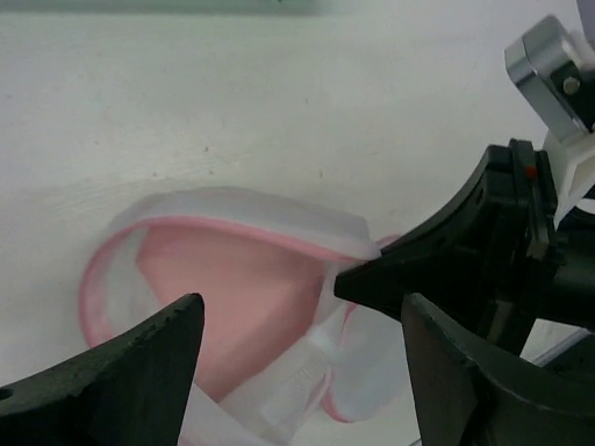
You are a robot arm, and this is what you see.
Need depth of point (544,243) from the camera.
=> 16.7 centimeters
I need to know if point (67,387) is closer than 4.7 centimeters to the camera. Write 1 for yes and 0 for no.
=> 0
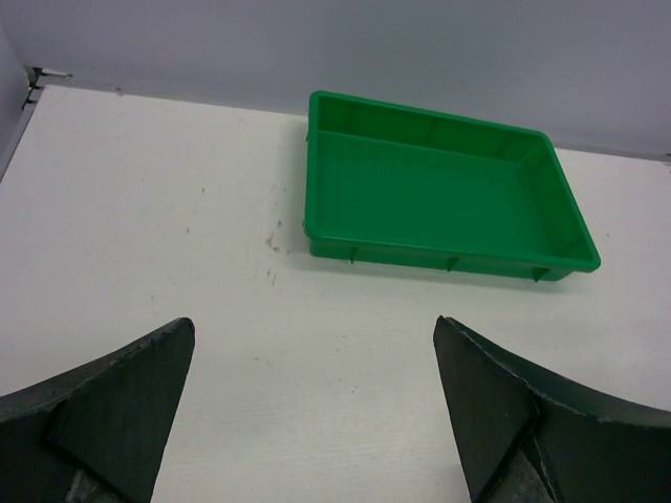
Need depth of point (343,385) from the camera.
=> 41.3 centimeters
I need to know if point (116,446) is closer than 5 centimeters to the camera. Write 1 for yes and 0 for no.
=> 0
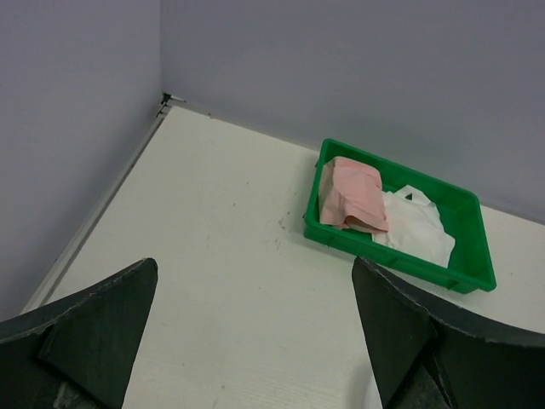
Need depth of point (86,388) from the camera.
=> 8.9 centimeters
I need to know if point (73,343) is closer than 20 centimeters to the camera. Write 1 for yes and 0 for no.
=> 1
